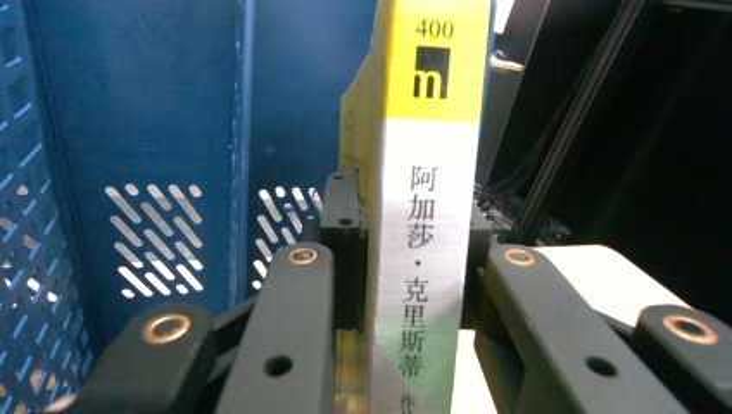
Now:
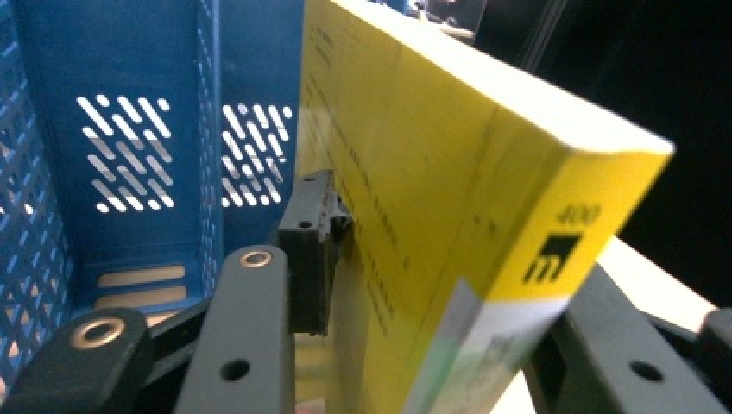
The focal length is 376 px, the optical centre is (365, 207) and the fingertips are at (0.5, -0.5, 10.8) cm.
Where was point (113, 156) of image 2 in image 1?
[140, 243]
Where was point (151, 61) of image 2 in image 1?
[182, 148]
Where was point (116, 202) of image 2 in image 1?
[142, 288]
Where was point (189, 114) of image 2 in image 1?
[221, 200]
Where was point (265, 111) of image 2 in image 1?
[304, 193]
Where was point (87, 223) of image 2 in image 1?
[110, 310]
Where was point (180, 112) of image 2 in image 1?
[212, 198]
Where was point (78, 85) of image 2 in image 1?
[107, 175]
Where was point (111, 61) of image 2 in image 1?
[141, 150]
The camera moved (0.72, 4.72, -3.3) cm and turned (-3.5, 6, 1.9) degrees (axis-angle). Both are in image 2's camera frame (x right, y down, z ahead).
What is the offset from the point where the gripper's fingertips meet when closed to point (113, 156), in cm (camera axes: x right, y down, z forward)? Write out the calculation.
In image 1: (140, 243)
Lens distortion: small
Without the rotation = (140, 243) rotated by (3.5, -6, -1.9) degrees = (85, 230)
Disparity in y = 230 − 156 = 74 px
Pixels from centre = 230 − 207 = 23 px
Depth = (focal length × move down − pixels from centre × move ahead) ÷ disparity = (376 × 4.72 − 23 × (-3.3)) ÷ 74 = (1774.72 − (-75.9)) ÷ 74 = 1850.62 ÷ 74 = 25.0 cm
Right of the camera ≈ -17.0 cm
Down from the camera ≈ -3.4 cm
Offset = (right, down, depth) − fingertips = (-17.0, -3.4, 25.0) − (0.5, -0.5, 10.8) = (-17.5, -2.9, 14.2) cm
Would closing now pinch that exact spot? no
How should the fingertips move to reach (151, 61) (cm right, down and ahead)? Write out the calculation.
In image 1: (182, 148)
Lens distortion: small
Without the rotation = (182, 148) rotated by (3.5, -6, -1.9) degrees = (126, 127)
Disparity in y = 127 − 61 = 66 px
Pixels from centre = 127 − 207 = -80 px
Depth = (focal length × move down − pixels from centre × move ahead) ÷ disparity = (376 × 4.72 − (-80) × (-3.3)) ÷ 66 = (1774.72 − 264) ÷ 66 = 1510.72 ÷ 66 = 22.9 cm
Right of the camera ≈ -13.2 cm
Down from the camera ≈ -9.0 cm
Offset = (right, down, depth) − fingertips = (-13.2, -9.0, 22.9) − (0.5, -0.5, 10.8) = (-13.7, -8.5, 12.1) cm
Would closing now pinch that exact spot? no
